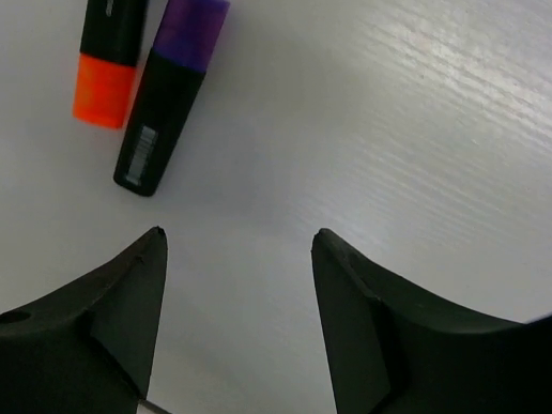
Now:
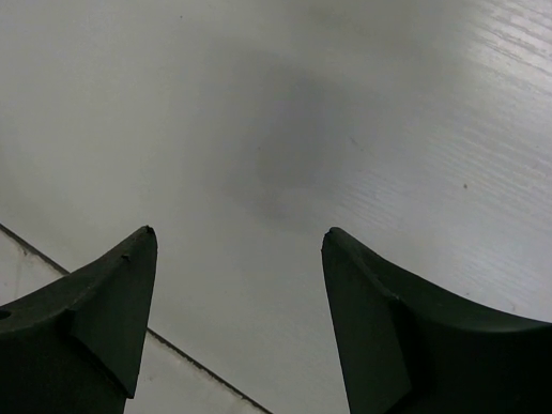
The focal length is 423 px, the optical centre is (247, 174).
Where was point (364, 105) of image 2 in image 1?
out of view
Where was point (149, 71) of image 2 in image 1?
[532, 266]
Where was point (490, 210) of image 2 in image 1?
out of view
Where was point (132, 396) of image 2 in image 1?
on the gripper
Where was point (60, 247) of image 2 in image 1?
out of view
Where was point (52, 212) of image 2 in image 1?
[278, 406]
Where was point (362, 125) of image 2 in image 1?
out of view
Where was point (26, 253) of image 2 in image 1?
out of view
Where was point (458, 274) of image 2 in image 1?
out of view
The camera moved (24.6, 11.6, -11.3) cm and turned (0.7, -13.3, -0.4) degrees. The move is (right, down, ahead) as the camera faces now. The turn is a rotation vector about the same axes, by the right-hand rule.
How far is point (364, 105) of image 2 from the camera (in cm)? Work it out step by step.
In image 1: out of view, so can't triangulate
Depth ≈ 23.0 cm
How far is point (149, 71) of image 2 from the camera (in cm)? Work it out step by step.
In image 1: (532, 266)
Lens distortion: small
Without the rotation = (532, 266) rotated by (-0.7, 13.3, 0.4) degrees = (705, 295)
Shift in x = 705 - 149 = 556 px
Pixels from centre = 705 - 247 = 458 px
Depth = (focal length × move right - pixels from centre × move ahead) / shift = (423 × 24.6 - 458 × (-11.3)) / 556 = (10405.8 - (-5175.4)) / 556 = 15581.2 / 556 = 28.0 cm
